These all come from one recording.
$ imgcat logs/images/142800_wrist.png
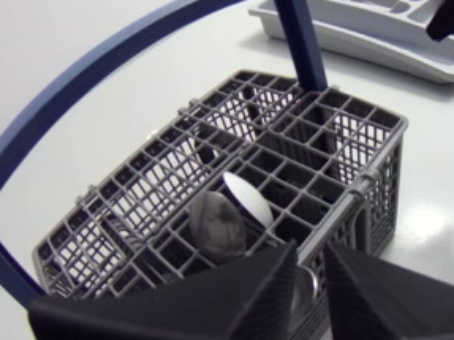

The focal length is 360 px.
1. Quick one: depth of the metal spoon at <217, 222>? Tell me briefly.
Around 0.157 m.
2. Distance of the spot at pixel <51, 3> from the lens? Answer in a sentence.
It's 0.539 m away.
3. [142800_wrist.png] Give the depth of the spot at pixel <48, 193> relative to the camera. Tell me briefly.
Roughly 0.469 m from the viewpoint.
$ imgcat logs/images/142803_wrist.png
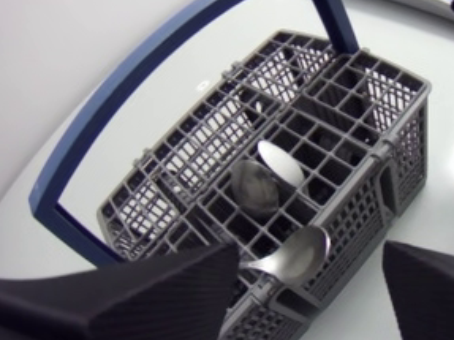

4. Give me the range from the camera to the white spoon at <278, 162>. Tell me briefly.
0.186 m from the camera.
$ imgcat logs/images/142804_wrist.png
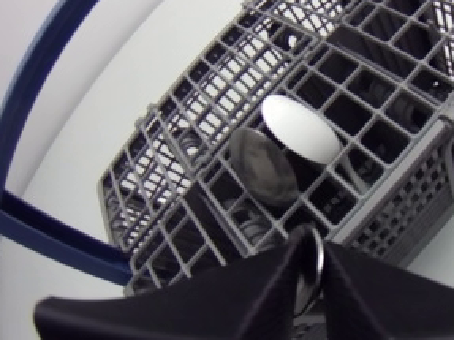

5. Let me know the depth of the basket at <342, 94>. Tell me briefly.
Maybe 0.137 m.
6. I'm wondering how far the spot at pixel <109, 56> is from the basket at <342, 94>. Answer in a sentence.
That's roughly 0.599 m.
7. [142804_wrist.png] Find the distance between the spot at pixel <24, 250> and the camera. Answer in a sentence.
I'd estimate 0.588 m.
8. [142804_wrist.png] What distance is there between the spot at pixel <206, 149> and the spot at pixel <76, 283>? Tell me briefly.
0.358 m or so.
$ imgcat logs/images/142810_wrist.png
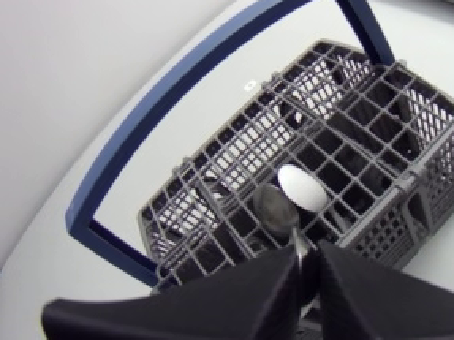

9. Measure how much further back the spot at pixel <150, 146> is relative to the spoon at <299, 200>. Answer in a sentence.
It's 0.375 m deeper.
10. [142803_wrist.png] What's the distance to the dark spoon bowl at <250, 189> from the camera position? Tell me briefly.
Looks like 0.189 m.
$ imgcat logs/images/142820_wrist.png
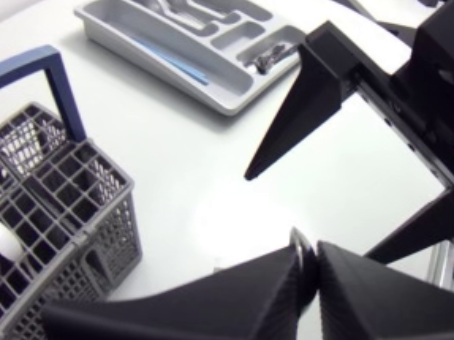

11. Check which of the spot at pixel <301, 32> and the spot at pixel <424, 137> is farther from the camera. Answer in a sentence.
The spot at pixel <301, 32>, it's more distant.
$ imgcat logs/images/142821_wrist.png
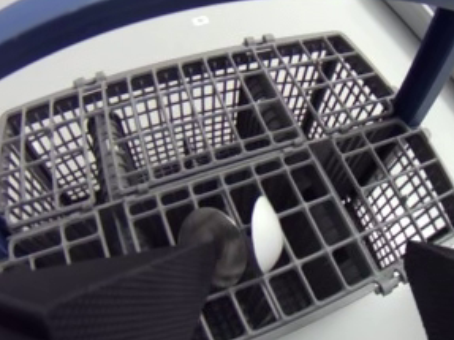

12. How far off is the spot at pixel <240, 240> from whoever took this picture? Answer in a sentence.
It's roughly 0.120 m from the lens.
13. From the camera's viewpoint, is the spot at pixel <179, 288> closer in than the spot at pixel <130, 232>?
yep
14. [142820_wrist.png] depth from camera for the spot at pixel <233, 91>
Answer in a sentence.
It's roughly 0.530 m from the lens.
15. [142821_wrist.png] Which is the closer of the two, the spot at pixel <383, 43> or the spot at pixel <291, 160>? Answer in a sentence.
It's the spot at pixel <291, 160>.
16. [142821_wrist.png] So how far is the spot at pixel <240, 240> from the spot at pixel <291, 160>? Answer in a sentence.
It's about 0.058 m.
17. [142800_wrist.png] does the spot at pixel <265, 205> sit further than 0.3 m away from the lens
nope
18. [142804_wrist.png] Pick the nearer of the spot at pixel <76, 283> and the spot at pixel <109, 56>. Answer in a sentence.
That's the spot at pixel <76, 283>.
